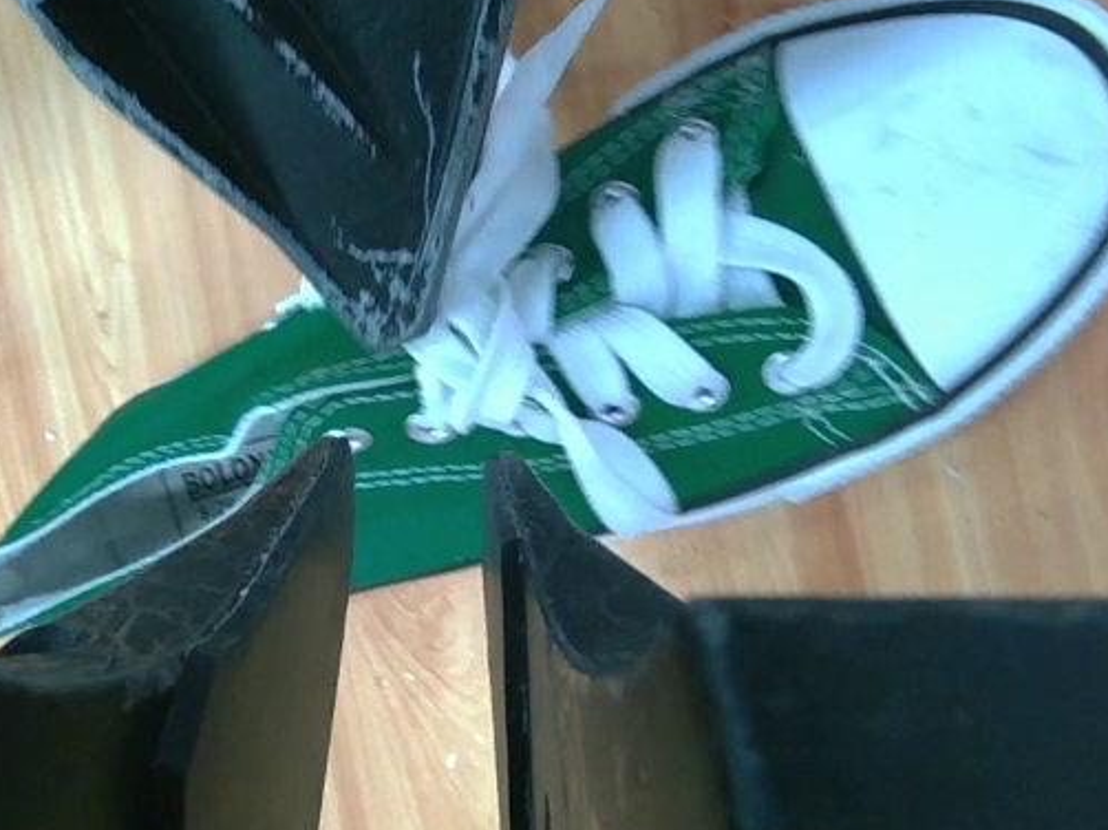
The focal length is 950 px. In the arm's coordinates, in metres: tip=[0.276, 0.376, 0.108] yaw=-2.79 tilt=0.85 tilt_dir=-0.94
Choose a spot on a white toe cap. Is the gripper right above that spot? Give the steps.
White toe cap: pixel (959, 120)
Going straight down, the gripper lands at: (468, 434)
Gap right in the picture ≈ 0.084 m
Gap up in the picture ≈ 0.055 m
Picture right, in the arm's axes = (cos(yaw), sin(yaw)) = (cos(-2.79), sin(-2.79)) = (-0.939, -0.344)
Picture up, in the arm's axes = (-sin(yaw), cos(yaw)) = (0.344, -0.939)
Move = gap right × picture right + gap up × picture up = 0.084 × (-0.939, -0.344) + 0.055 × (0.344, -0.939) = (-0.060, -0.081) m
Target = tip + move = (0.276, 0.376) + (-0.060, -0.081) = (0.216, 0.295) m
Length of the move = √((-0.060)² + (-0.081)²) = 0.101 m
Lined up (within 0.02 m)? 0.101 ≥ 0.02, so no
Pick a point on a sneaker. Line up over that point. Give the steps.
Sneaker: pixel (769, 281)
Going straight down, the gripper lands at: (468, 434)
Gap right in the picture ≈ 0.053 m
Gap up in the picture ≈ 0.028 m
Picture right, in the arm's axes = (cos(yaw), sin(yaw)) = (cos(-2.79), sin(-2.79)) = (-0.939, -0.344)
Picture up, in the arm's axes = (-sin(yaw), cos(yaw)) = (0.344, -0.939)
Move = gap right × picture right + gap up × picture up = 0.053 × (-0.939, -0.344) + 0.028 × (0.344, -0.939) = (-0.040, -0.045) m
Target = tip + move = (0.276, 0.376) + (-0.040, -0.045) = (0.236, 0.331) m
Length of the move = √((-0.040)² + (-0.045)²) = 0.060 m
Lined up before the move (within 0.02 m)? 0.060 ≥ 0.02, so no
